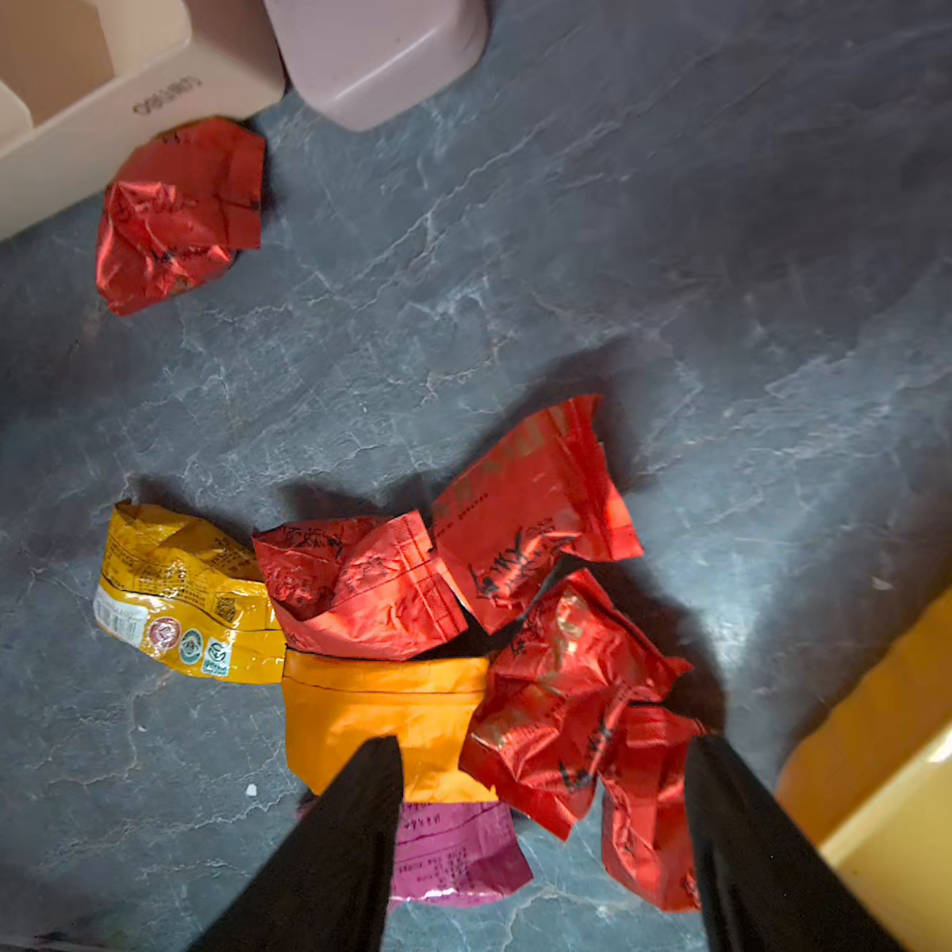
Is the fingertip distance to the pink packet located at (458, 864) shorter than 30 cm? Yes
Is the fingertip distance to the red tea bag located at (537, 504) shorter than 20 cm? Yes
